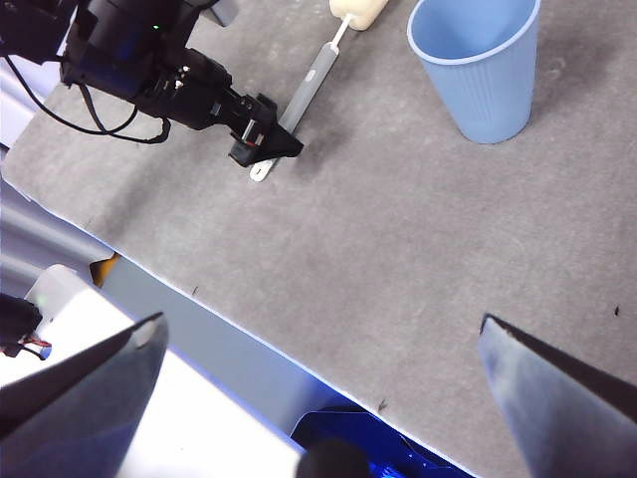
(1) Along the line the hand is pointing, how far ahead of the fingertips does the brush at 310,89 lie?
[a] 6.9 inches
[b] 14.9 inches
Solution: b
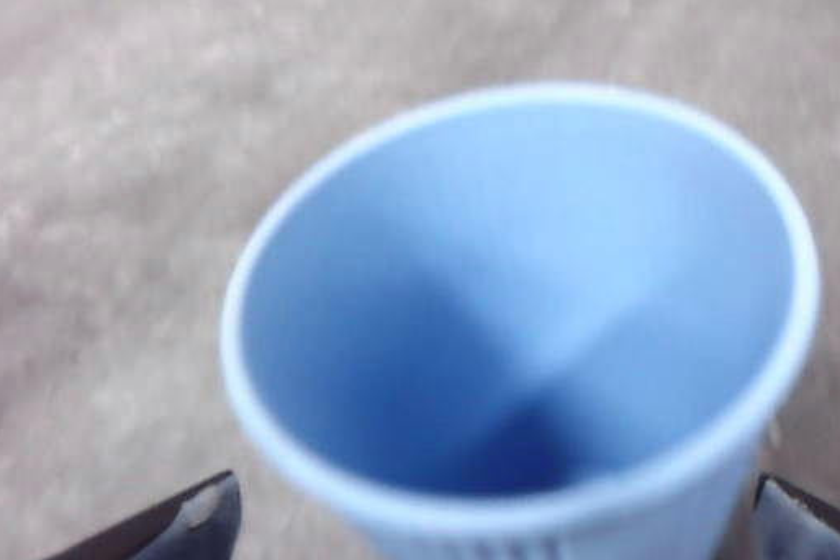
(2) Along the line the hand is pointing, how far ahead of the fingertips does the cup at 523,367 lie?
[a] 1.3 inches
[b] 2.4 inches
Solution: a
